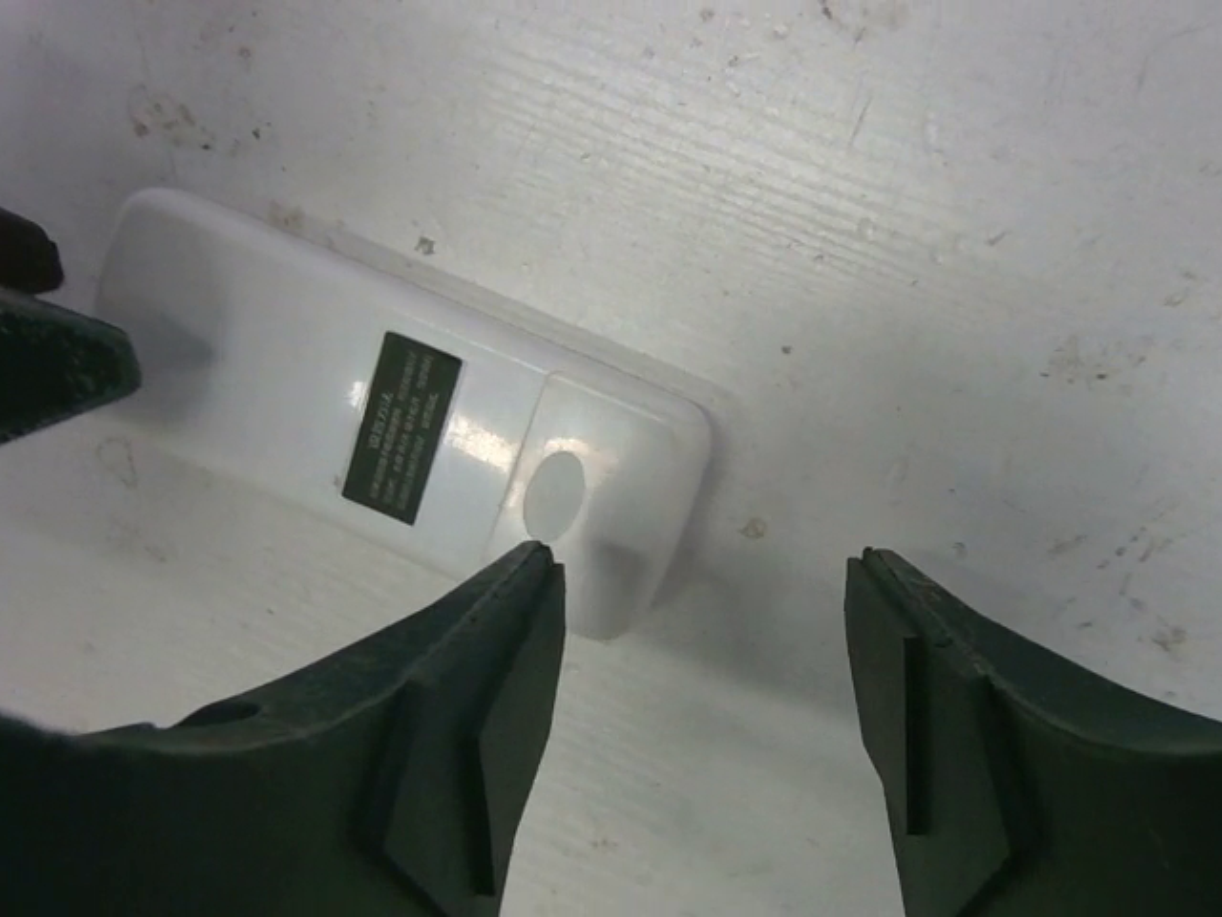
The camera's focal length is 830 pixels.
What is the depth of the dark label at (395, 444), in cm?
17.6
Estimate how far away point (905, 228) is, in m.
0.167
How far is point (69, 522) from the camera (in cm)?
20.4
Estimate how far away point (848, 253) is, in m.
0.169
